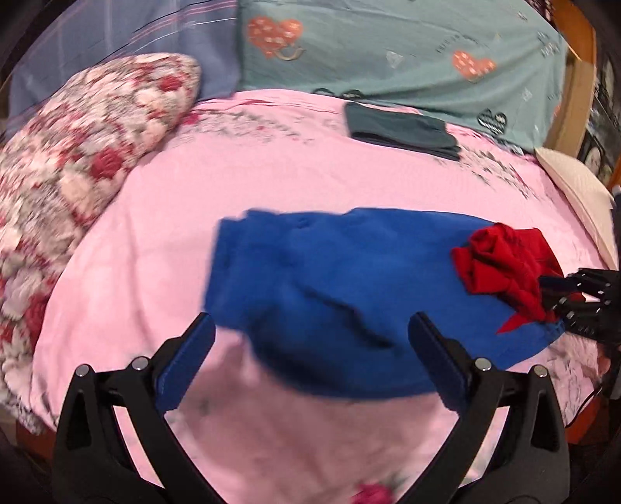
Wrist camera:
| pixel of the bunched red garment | (501, 268) |
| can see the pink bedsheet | yes |
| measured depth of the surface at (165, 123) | 38.9 centimetres |
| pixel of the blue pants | (330, 295) |
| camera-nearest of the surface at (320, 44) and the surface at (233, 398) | the surface at (233, 398) |
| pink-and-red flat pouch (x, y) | not in view |
